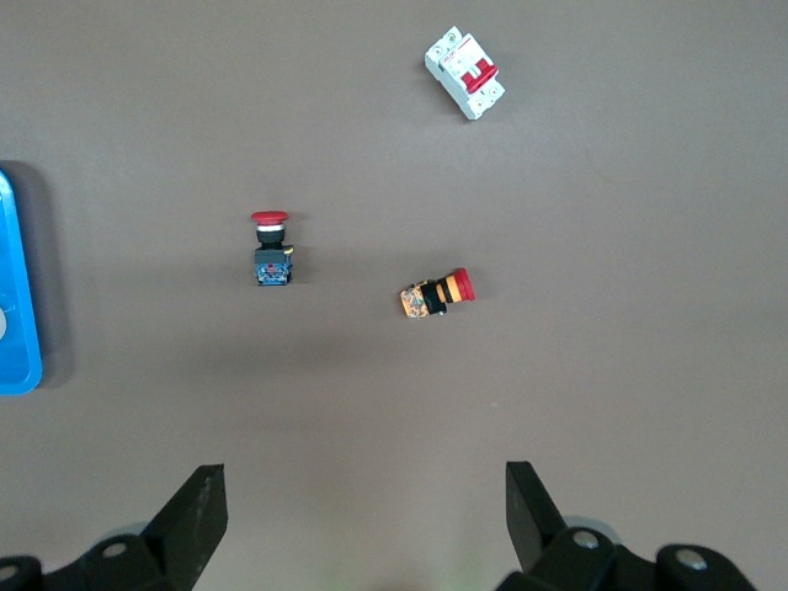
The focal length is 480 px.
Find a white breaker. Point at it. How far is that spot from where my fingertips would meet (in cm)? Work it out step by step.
Where the fingertips would meet: pixel (365, 470), depth ≈ 16.4 cm
White breaker: pixel (456, 60), depth ≈ 42.9 cm
Ahead = object depth - fingertip depth = 42.9 - 16.4 = 26.5 cm
Right of the fingertips ≈ 6.5 cm
Down from the fingertips ≈ -27.4 cm
Straight-line distance = √(ahead² + right² + down²) = √(26.5² + 6.5² + (-27.4)²) = 38.7 cm
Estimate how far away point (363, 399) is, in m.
0.572
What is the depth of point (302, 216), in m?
0.524
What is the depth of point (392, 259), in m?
0.534
